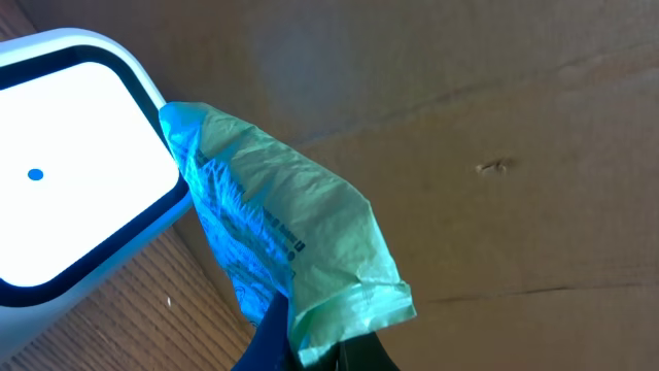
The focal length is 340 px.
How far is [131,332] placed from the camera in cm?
20.3

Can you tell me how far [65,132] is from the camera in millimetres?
122

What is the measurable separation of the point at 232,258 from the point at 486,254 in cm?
16.6

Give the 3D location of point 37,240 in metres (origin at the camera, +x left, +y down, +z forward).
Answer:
(0.099, 0.019, 0.113)

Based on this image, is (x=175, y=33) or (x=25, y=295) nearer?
(x=25, y=295)

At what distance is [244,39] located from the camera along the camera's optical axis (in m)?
0.177

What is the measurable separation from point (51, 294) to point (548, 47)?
0.724 ft

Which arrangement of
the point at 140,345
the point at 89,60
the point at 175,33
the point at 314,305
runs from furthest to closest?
1. the point at 140,345
2. the point at 175,33
3. the point at 89,60
4. the point at 314,305

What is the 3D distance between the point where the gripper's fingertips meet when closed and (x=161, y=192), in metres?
0.095

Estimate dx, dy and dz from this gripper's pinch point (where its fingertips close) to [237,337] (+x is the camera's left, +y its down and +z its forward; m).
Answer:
(0.074, 0.093, 0.183)

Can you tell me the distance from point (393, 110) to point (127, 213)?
0.135 meters

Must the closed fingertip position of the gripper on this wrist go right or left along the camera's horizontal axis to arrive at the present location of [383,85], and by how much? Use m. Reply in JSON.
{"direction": "right", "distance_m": 0.030}

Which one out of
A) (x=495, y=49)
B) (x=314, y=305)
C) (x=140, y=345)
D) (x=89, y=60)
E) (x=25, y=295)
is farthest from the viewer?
(x=140, y=345)

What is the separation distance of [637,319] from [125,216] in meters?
0.293

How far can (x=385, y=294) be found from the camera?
7.5 cm

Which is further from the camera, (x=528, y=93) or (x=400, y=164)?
(x=400, y=164)

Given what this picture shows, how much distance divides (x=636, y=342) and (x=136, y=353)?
316 mm

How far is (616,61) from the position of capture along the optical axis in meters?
0.145

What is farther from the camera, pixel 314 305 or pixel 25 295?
pixel 25 295

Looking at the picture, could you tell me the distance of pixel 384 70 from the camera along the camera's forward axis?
16.9 centimetres

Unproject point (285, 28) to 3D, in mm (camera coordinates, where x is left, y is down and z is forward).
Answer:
(21, -80, 170)

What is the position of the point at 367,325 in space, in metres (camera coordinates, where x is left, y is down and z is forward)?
(-0.009, 0.030, 0.072)

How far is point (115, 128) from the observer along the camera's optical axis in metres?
0.135

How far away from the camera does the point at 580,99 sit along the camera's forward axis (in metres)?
0.155

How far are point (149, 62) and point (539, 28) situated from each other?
0.671 ft

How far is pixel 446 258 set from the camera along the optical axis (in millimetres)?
217

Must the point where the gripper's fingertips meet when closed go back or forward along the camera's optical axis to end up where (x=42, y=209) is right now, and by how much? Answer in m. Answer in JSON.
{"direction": "forward", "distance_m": 0.020}
